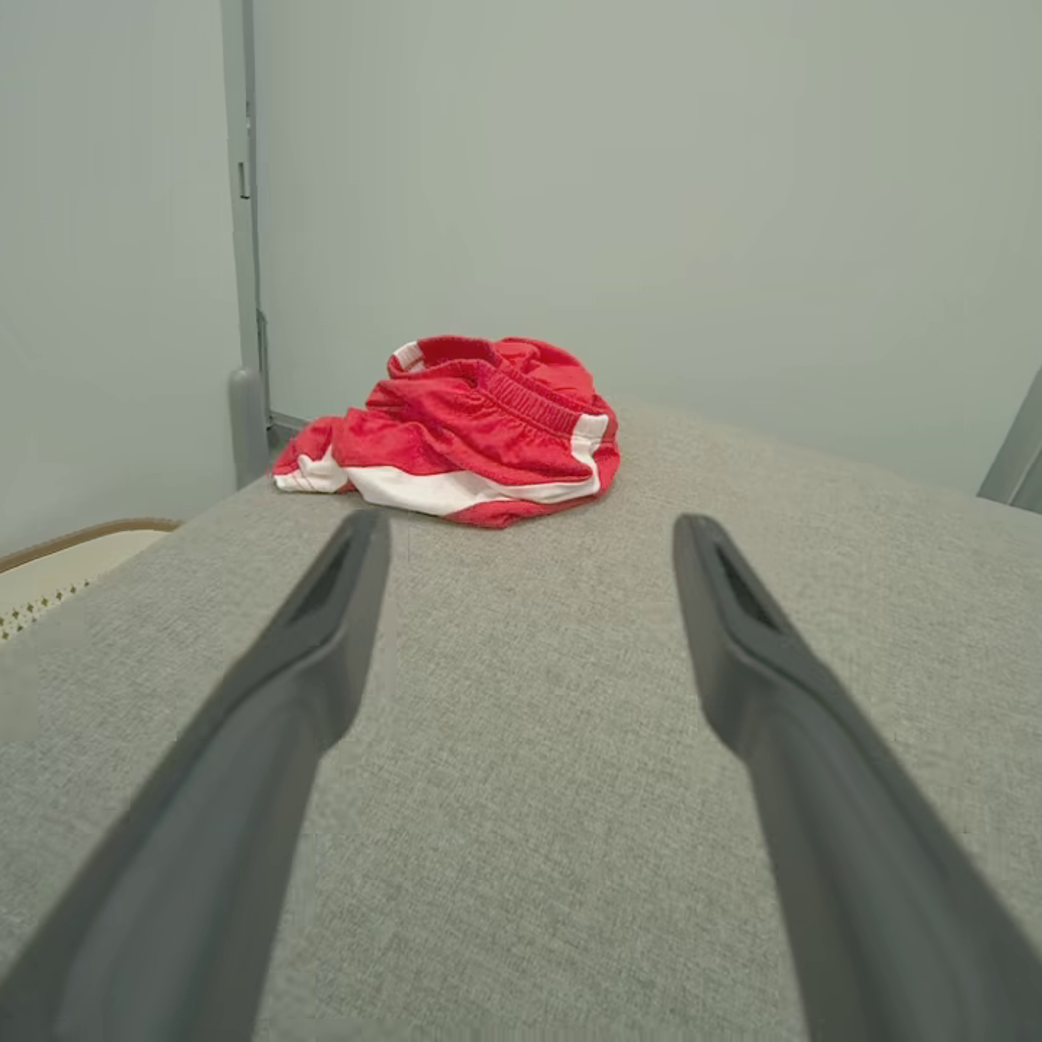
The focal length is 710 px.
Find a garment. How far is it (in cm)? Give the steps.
Position in the image: (466, 430)
Edges: (304, 427), (615, 435)
Apparent size = sqrt((615 - 304)**2 + (435 - 427)**2) = 311 px
Physical size ~ 18.3 cm
Depth = focal length * physical size / apparent size = 710 * 18.3 / 311 = 41.8 cm
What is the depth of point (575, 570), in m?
0.33
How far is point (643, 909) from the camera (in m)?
0.21
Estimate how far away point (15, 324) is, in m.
0.56
